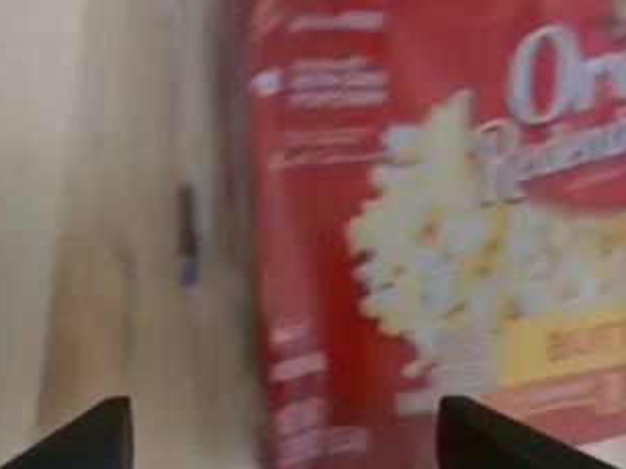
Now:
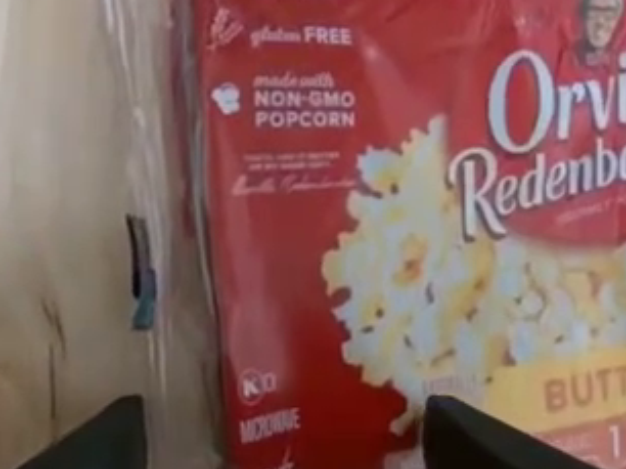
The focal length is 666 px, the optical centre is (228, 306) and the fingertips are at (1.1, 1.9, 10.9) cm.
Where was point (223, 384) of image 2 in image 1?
[261, 330]
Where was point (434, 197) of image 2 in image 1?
[455, 167]
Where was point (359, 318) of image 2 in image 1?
[379, 276]
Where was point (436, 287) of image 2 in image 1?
[452, 249]
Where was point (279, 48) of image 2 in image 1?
[316, 33]
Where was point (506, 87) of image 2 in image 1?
[529, 61]
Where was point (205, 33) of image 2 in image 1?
[247, 23]
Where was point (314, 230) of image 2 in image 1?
[342, 198]
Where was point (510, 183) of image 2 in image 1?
[528, 152]
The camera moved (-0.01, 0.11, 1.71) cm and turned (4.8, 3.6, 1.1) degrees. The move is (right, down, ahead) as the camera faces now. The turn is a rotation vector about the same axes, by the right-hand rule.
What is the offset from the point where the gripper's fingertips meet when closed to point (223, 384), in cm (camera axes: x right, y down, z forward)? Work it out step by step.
In image 1: (261, 330)
Lens distortion: small
Without the rotation = (261, 330) rotated by (-4.8, -3.6, -1.1) degrees = (220, 386)
Shift in x = 220 - 223 = -3 px, too small to triangulate
Depth ≈ 9.5 cm
Right of the camera = (x - centre x) · depth / focal length = (223 - 228) · 9.5 / 666 = -0.1 cm
Down from the camera = (y - centre y) · depth / focal length = (384 - 306) · 9.5 / 666 = 1.1 cm
From the fingertips = (right, down, depth) - fingertips = (-0.1, 1.1, 9.5) - (1.1, 1.9, 10.9) = (-1.2, -0.8, -1.4) cm
If I closed now, would that point be between the fingertips? maybe
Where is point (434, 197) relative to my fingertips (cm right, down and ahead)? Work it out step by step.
In image 1: (455, 167)
Lens distortion: small
Without the rotation = (455, 167) rotated by (-4.8, -3.6, -1.1) degrees = (404, 223)
Shift in x = 404 - 434 = -30 px
Pixels from centre = 404 - 228 = 176 px
Depth = (focal length · move right - pixels from centre · move ahead) / shift = (666 · (-0.01) - 176 · 1.71) / (-30) = (-6.66 - 300.96) / (-30) = -307.62 / (-30) = 10.3 cm
Right of the camera = (x - centre x) · depth / focal length = (434 - 228) · 10.3 / 666 = 3.2 cm
Down from the camera = (y - centre y) · depth / focal length = (197 - 306) · 10.3 / 666 = -1.7 cm
From the fingertips = (right, down, depth) - fingertips = (3.2, -1.7, 10.3) - (1.1, 1.9, 10.9) = (2.1, -3.6, -0.6) cm
If I closed now, would that point be between the fingertips? no
